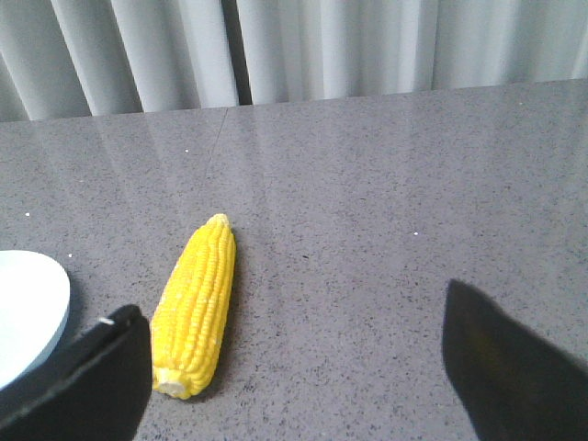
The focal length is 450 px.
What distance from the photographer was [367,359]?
1.054 ft

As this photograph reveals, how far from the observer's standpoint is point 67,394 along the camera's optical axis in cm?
7.8

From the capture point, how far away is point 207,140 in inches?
24.61

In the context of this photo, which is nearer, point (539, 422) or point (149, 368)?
point (539, 422)

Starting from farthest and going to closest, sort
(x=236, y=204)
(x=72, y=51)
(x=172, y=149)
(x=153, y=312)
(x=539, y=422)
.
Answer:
1. (x=72, y=51)
2. (x=172, y=149)
3. (x=236, y=204)
4. (x=153, y=312)
5. (x=539, y=422)

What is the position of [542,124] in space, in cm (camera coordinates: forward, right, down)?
(57.3, 31.6, -10.7)

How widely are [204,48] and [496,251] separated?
0.495 m

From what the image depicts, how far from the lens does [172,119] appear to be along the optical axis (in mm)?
690

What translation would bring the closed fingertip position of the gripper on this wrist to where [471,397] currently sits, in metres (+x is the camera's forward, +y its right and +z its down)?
(-0.013, 0.038, 0.010)

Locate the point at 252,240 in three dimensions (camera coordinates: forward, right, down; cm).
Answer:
(44.2, -3.8, 3.0)

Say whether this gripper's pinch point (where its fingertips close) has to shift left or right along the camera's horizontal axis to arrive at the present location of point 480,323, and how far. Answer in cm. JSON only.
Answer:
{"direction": "right", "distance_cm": 3.7}

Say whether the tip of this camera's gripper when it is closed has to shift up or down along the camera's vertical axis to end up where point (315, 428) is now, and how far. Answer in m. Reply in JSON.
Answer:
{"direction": "down", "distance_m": 0.105}

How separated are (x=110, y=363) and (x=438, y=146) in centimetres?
52.1

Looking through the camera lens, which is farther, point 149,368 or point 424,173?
point 424,173

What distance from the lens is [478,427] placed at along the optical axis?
0.101 m

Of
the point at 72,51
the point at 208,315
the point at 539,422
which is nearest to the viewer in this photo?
the point at 539,422

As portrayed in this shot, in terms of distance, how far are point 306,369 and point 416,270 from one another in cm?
13.3

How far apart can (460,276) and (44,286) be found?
35.6 cm

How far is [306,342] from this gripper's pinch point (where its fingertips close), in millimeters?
232

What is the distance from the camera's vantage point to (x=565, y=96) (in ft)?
2.076

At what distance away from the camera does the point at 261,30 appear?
65.7 cm

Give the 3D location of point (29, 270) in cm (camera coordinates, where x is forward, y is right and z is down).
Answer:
(41.4, -23.7, 5.5)

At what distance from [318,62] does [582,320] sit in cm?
49.3

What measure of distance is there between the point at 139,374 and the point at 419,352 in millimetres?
258

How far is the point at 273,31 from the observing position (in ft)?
2.177

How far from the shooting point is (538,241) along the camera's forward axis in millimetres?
403
